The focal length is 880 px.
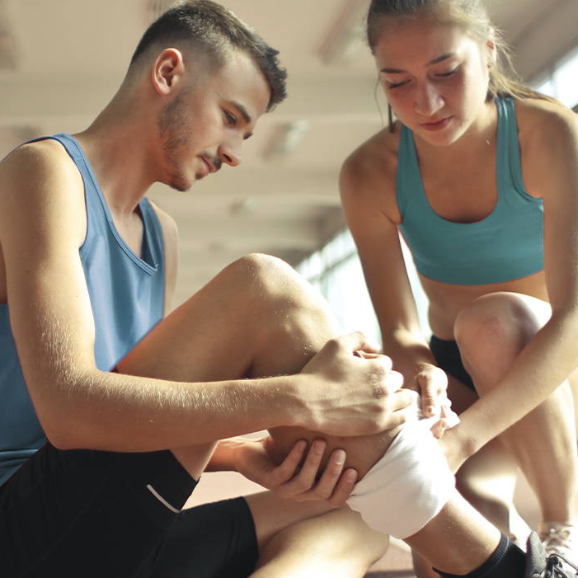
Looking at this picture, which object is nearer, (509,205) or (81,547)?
(81,547)

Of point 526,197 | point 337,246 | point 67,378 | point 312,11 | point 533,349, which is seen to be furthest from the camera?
point 337,246

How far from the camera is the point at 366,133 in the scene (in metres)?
14.1

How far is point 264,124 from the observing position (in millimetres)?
13233

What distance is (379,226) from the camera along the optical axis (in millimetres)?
2158

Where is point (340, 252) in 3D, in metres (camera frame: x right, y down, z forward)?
(1.12, -0.79, 19.57)

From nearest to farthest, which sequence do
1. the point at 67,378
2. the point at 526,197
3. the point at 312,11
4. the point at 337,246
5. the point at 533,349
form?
the point at 67,378, the point at 533,349, the point at 526,197, the point at 312,11, the point at 337,246

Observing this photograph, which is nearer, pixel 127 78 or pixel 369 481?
pixel 369 481

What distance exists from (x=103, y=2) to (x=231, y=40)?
8.33 metres

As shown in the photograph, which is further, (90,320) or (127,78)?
(127,78)

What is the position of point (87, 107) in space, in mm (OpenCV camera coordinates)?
(-2544, -2289, 11190)

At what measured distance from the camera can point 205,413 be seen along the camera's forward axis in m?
1.18

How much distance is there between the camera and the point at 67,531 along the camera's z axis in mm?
1215

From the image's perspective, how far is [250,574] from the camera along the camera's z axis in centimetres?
164

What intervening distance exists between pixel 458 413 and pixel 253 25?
8722 mm

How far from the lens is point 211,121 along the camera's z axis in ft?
5.54

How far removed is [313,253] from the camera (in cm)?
2179

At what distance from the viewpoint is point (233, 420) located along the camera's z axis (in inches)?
46.5

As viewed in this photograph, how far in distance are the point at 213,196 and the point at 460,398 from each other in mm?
13210

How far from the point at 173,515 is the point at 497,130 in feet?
3.96

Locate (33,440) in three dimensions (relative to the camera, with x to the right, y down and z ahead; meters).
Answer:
(-0.42, 0.25, 1.43)

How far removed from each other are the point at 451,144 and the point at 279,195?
1330cm

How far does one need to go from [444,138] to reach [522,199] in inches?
9.6
